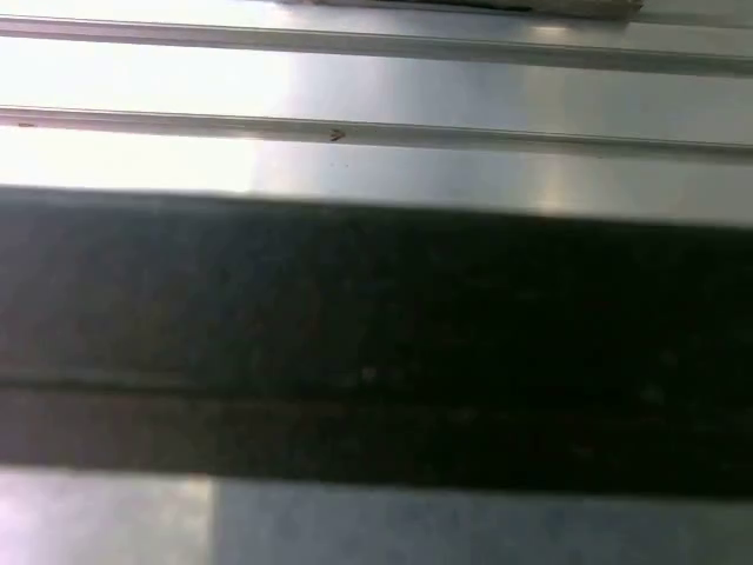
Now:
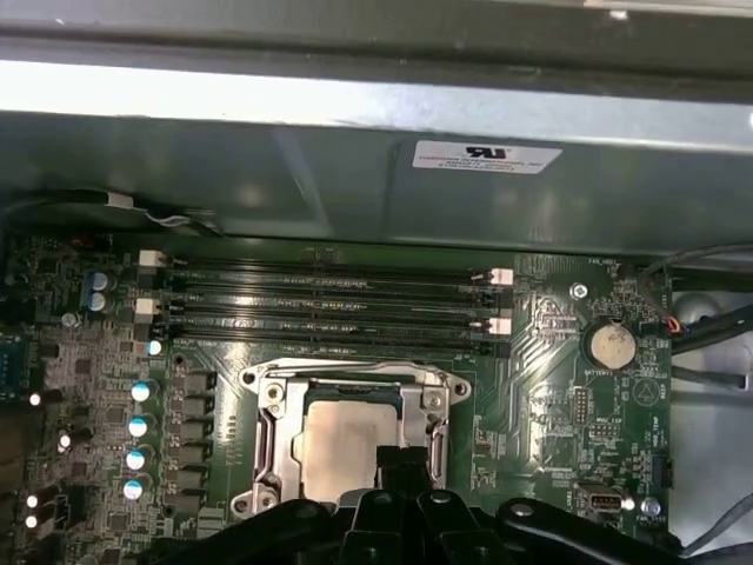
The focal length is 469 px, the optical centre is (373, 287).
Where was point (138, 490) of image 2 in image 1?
out of view
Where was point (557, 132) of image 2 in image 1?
moved
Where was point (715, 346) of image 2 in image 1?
out of view
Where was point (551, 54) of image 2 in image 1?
moved
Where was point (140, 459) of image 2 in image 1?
out of view
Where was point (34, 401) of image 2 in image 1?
out of view
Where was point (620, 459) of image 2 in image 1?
out of view
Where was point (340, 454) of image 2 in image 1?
out of view
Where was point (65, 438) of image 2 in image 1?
out of view
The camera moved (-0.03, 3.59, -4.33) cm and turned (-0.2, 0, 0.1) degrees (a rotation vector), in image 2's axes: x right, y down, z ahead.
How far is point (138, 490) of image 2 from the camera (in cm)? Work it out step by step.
Match in image 1: out of view, so can't triangulate
Depth by eye ≈ 19.5 cm
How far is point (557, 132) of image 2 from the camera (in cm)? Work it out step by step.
Match in image 1: it moved, so can't triangulate
Depth by eye ≈ 6.3 cm
